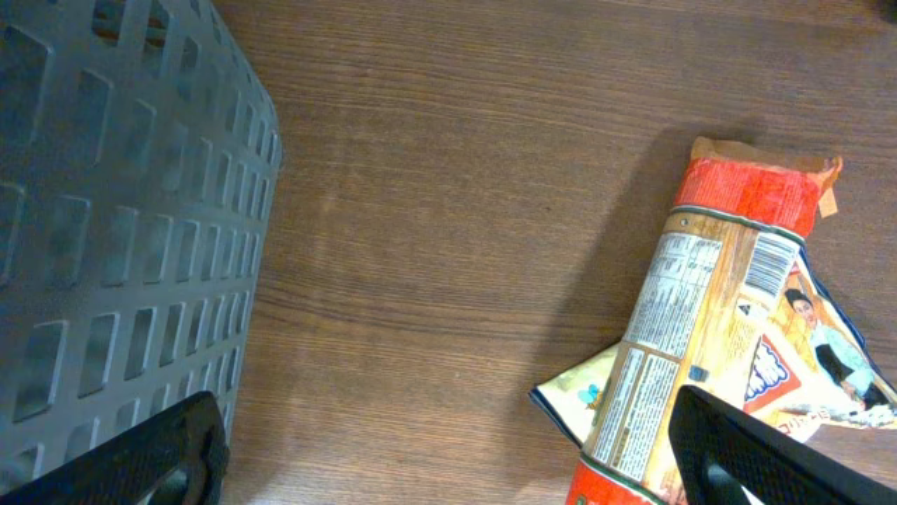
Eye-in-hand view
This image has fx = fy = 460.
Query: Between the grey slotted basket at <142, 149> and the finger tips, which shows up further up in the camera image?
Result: the grey slotted basket at <142, 149>
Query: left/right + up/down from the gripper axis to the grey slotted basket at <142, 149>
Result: left: 0.121 metres, up: 0.031 metres
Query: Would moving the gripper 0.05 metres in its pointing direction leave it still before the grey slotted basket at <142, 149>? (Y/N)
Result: Y
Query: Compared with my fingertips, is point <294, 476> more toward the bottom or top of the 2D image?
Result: bottom
